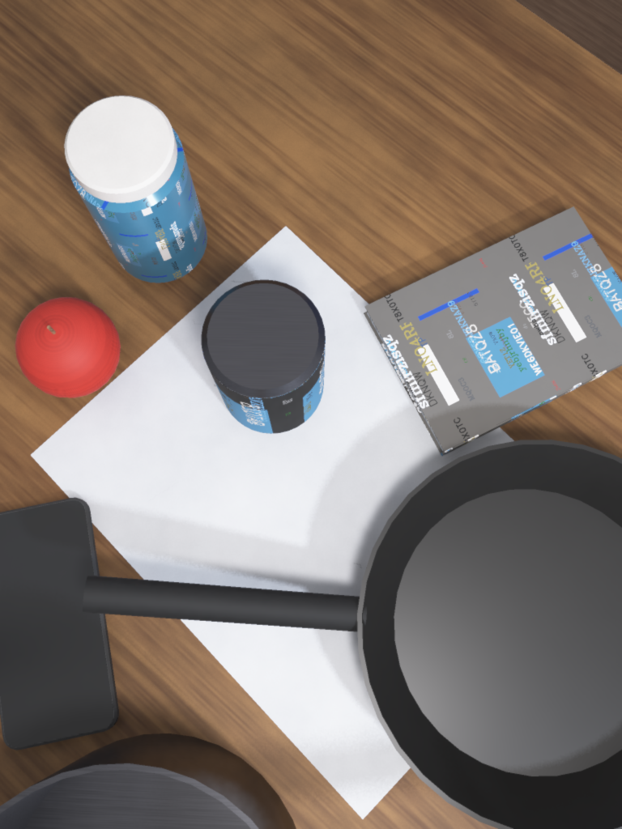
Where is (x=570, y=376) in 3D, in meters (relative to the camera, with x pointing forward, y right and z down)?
(0.558, 0.183, -0.027)

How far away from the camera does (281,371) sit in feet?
1.513

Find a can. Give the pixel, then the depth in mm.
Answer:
(266, 354), 463 mm

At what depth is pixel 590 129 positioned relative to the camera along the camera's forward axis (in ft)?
2.034

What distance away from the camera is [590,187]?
60.8cm

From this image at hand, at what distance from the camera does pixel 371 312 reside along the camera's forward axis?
0.570 m

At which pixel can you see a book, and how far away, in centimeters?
(504, 329), 56.7 centimeters

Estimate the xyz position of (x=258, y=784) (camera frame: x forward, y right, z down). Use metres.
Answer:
(0.484, -0.032, 0.226)

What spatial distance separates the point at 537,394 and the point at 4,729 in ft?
1.383

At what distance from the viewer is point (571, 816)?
1.563 feet

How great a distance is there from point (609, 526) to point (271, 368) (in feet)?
0.868

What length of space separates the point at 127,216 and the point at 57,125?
196mm

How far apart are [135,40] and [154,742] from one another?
1.739 ft

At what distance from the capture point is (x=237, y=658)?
530 mm

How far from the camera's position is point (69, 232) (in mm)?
602

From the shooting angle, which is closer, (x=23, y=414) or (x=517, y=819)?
(x=517, y=819)

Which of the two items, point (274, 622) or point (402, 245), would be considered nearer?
point (274, 622)

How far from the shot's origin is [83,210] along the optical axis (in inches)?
23.87
